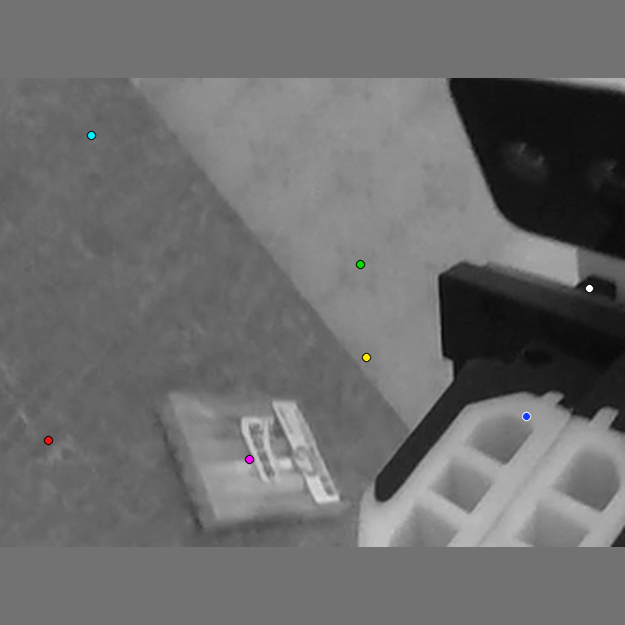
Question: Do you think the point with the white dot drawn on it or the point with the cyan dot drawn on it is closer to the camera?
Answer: The point with the white dot drawn on it

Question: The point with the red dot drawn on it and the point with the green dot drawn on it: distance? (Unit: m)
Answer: About 0.418 metres

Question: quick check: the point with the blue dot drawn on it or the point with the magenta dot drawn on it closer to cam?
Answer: The point with the blue dot drawn on it

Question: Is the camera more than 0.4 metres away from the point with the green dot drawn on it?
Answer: Yes

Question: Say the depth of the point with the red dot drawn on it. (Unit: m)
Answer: About 0.504 metres

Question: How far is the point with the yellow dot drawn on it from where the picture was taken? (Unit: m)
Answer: About 0.863 metres

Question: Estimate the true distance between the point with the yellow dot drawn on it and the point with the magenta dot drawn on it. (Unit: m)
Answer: About 0.299 metres

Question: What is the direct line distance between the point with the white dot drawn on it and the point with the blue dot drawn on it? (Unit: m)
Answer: About 0.042 metres

